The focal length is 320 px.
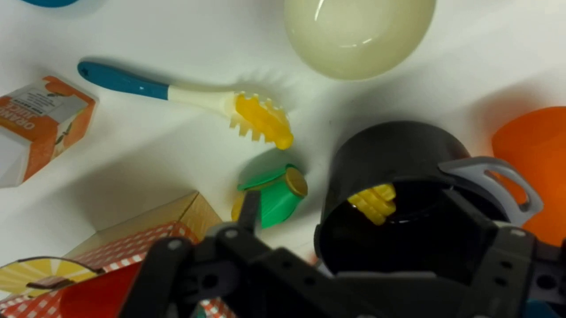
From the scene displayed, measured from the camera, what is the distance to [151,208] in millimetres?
331

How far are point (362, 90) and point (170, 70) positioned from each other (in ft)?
0.476

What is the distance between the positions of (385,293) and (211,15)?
0.673ft

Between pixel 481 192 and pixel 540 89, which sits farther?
pixel 540 89

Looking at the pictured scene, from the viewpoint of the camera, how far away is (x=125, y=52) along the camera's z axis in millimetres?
242

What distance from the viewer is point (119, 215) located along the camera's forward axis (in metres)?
0.340

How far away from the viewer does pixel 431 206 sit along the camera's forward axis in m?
0.282

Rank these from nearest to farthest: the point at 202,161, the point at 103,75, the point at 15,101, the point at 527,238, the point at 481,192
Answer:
the point at 527,238 < the point at 481,192 < the point at 15,101 < the point at 103,75 < the point at 202,161

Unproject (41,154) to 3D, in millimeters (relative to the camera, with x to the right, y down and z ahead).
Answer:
(-165, -3, 221)

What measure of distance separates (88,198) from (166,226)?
137mm

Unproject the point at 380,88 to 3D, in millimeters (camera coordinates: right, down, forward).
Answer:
(71, -52, 239)

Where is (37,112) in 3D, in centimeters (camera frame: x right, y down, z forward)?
(-16.6, -3.2, 21.9)

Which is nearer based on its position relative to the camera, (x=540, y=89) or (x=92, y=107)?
(x=540, y=89)

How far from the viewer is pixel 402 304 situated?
86 millimetres

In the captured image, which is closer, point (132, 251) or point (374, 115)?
point (132, 251)

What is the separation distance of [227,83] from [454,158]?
168 mm

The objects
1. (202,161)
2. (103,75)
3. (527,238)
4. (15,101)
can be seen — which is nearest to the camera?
(527,238)

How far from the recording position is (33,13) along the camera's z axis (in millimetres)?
232

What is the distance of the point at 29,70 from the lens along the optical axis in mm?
257

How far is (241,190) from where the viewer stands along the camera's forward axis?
0.930ft

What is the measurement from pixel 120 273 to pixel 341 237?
17.7 centimetres

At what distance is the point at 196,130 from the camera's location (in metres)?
0.274

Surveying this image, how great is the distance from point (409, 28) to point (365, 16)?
0.101 feet
